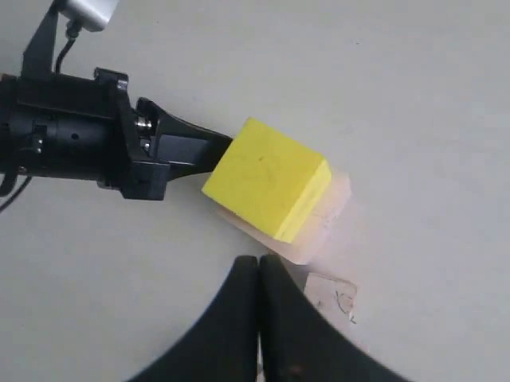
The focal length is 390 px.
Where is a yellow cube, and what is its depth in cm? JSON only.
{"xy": [269, 179], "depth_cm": 24.7}
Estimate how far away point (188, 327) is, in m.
0.39
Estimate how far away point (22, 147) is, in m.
0.23
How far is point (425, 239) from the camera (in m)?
0.34
